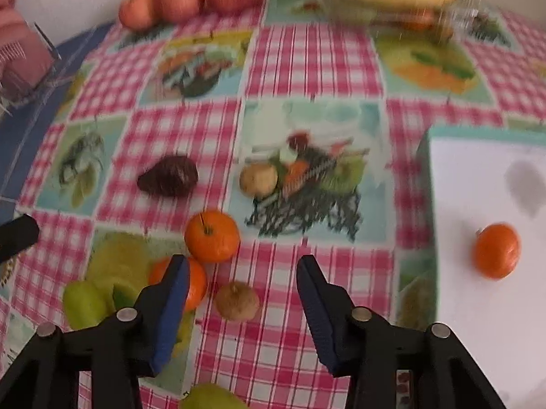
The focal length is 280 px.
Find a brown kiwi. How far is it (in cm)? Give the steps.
Pixel: (235, 301)
Edges: (213, 301), (259, 301)
Size in the image = 259 − 213 = 46 px
Physical size ≈ 2.8 cm
Depth = focal length × physical size / size in the image = 280 × 2.8 / 46 = 17.0 cm
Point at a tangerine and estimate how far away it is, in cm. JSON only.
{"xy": [197, 276], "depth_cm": 16.7}
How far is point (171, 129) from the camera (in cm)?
25.4
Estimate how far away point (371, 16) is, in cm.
22.2
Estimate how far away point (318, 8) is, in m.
0.287
